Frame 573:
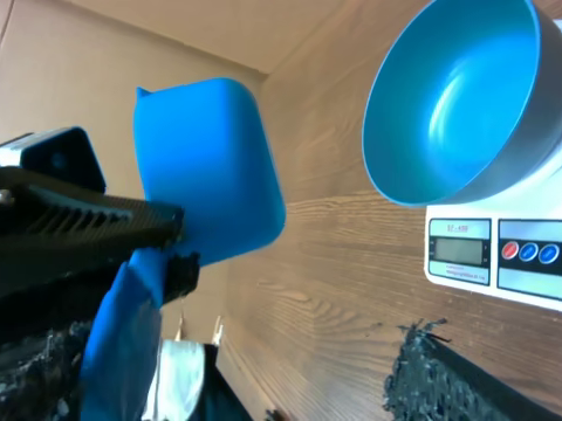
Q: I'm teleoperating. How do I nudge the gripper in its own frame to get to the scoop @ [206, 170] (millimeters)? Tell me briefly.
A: It needs 17 millimeters left, 29 millimeters up and 53 millimeters forward.
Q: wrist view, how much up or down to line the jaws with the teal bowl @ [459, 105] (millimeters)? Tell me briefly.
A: Approximately 15 millimeters up.
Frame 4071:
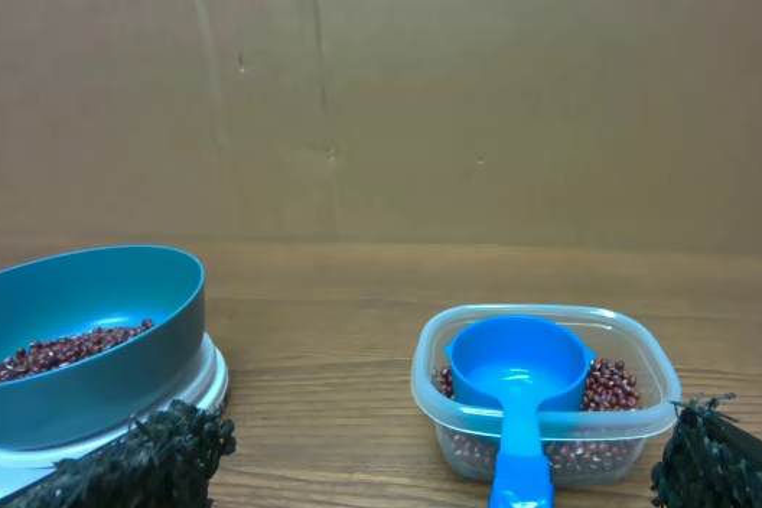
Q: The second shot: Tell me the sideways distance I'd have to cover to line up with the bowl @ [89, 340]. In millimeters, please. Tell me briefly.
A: Approximately 271 millimeters left.
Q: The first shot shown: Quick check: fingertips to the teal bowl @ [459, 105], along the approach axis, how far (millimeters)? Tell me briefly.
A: 278 millimeters or so.
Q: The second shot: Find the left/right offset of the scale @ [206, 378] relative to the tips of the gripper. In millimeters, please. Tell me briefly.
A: That's 176 millimeters left.
